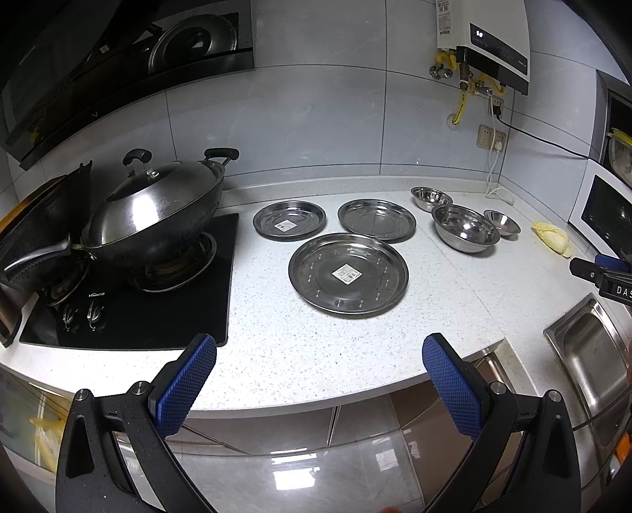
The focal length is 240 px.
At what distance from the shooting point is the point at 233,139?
0.589 metres

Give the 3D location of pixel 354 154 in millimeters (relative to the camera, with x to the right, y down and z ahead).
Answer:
(115, -340, 686)

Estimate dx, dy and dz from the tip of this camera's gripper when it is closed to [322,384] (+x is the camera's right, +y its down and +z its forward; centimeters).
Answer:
(0.8, 11.7, 15.9)

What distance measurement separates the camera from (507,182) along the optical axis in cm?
76.6

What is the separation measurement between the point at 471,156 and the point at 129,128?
116.5 cm

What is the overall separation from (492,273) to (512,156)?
0.675 metres

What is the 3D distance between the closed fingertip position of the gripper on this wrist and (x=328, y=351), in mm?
220

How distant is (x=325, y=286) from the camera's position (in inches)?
16.46

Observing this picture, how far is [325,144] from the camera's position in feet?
2.132

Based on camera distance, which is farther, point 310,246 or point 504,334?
point 310,246

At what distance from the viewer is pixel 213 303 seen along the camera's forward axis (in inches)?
15.69

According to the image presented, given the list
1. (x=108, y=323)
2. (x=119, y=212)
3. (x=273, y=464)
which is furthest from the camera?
(x=273, y=464)

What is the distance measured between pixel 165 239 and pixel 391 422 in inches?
40.48

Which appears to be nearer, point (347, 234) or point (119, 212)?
point (119, 212)

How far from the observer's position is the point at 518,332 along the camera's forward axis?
331 mm

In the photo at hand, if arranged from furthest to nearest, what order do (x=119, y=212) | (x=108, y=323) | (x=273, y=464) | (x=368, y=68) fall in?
1. (x=273, y=464)
2. (x=368, y=68)
3. (x=108, y=323)
4. (x=119, y=212)

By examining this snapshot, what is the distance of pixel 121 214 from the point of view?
285mm

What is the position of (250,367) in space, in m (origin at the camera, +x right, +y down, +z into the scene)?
(-0.090, 0.139, 0.309)

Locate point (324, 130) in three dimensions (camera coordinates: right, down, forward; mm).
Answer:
(24, -388, 621)

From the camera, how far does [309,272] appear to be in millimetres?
447

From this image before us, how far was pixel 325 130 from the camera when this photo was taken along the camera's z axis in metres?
0.623

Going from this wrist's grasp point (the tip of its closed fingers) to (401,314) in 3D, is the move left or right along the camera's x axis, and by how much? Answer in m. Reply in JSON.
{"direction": "right", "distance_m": 0.142}

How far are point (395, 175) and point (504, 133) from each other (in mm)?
559

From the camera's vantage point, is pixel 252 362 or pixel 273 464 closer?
pixel 252 362

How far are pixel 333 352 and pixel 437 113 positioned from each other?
77.6 cm

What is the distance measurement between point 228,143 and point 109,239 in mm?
447

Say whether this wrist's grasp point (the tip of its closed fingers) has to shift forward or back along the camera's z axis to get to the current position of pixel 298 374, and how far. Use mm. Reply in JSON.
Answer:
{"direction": "forward", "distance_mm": 171}
